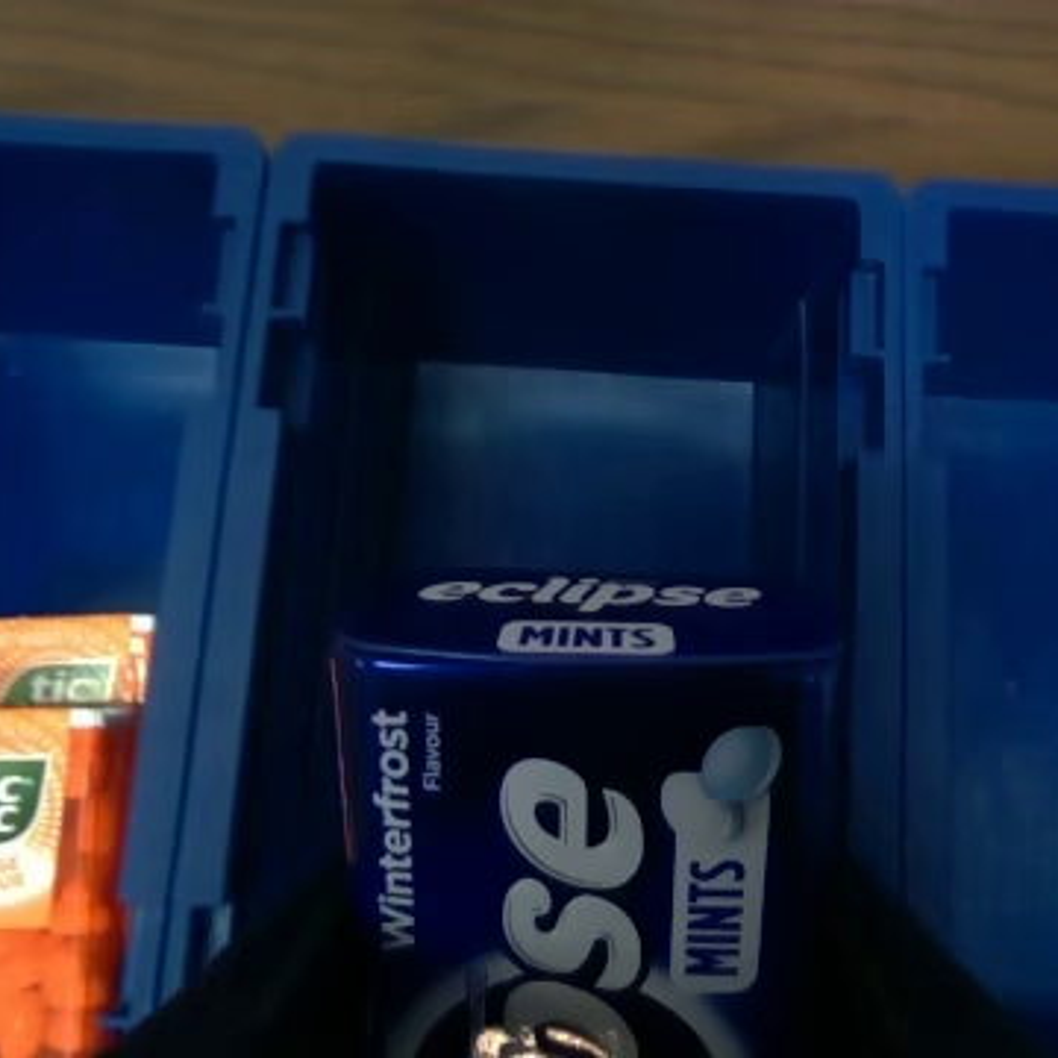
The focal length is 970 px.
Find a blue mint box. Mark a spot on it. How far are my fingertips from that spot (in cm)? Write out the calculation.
Where the fingertips would meet: at (623, 834), depth ≈ 9.9 cm
Blue mint box: at (583, 794), depth ≈ 6.9 cm
Forward = object depth − fingertip depth = 6.9 − 9.9 = -3.0 cm
Right of the fingertips ≈ -0.3 cm
Down from the fingertips ≈ -1.2 cm
Total distance = √(forward² + right² + down²) = √((-3.0)² + (-0.3)² + (-1.2)²) = 3.2 cm
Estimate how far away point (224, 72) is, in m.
0.25
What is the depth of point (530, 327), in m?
0.20
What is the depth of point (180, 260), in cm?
17.9
